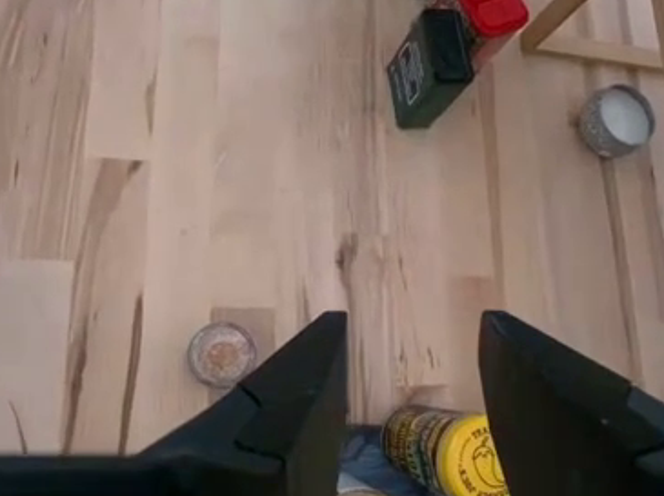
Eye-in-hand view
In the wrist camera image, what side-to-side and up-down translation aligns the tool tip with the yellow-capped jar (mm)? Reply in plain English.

30 millimetres to the right and 162 millimetres down in the end effector's frame.

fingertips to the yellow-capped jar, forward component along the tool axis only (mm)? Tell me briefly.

173 millimetres forward.

